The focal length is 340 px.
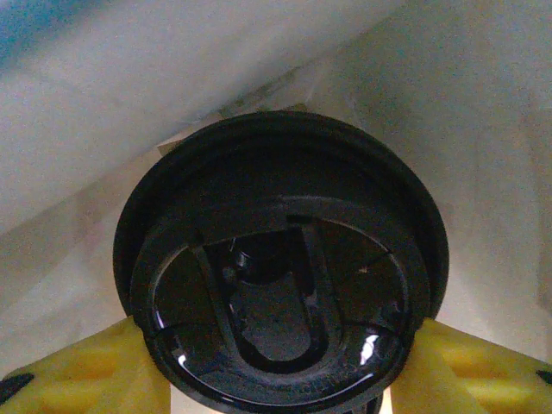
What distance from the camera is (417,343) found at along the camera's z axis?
74 millimetres

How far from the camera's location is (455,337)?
0.075 metres

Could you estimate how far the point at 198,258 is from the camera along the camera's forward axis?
6.9 centimetres

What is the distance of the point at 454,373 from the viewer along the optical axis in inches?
2.45

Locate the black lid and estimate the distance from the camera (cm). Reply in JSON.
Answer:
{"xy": [280, 285], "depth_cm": 7.3}

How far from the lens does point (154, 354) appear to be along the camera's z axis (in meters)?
0.077

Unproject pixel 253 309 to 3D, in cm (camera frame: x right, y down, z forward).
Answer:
(-0.5, 2.2, 7.5)

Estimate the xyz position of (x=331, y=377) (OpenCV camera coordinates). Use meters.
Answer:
(0.014, 0.042, 0.084)

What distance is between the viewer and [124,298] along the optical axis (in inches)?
3.48

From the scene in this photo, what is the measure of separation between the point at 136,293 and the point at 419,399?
0.212ft

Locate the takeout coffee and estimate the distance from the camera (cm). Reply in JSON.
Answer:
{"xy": [285, 198], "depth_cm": 6.2}

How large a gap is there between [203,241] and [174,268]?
0.037 ft

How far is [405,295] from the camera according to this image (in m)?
0.074

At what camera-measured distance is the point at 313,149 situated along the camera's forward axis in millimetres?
75

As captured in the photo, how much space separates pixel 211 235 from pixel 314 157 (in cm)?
2.8
